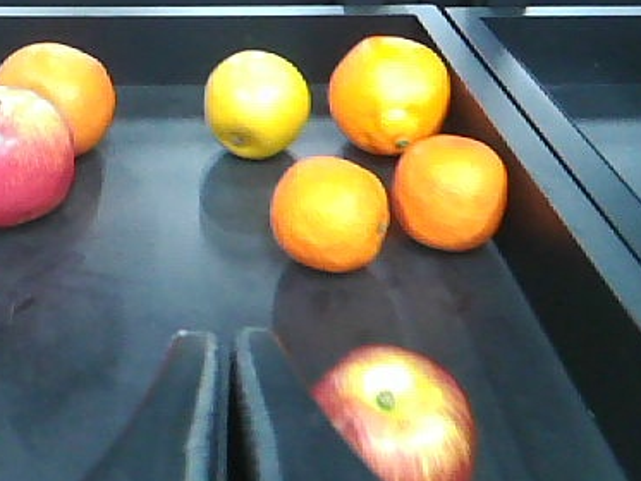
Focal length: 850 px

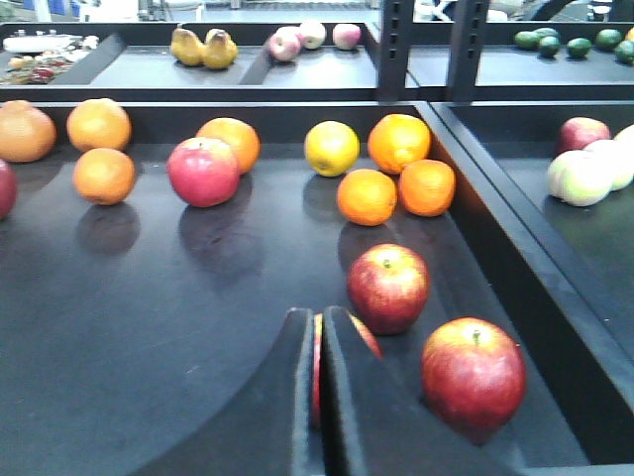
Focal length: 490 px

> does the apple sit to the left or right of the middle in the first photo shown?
left
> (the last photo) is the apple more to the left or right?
right
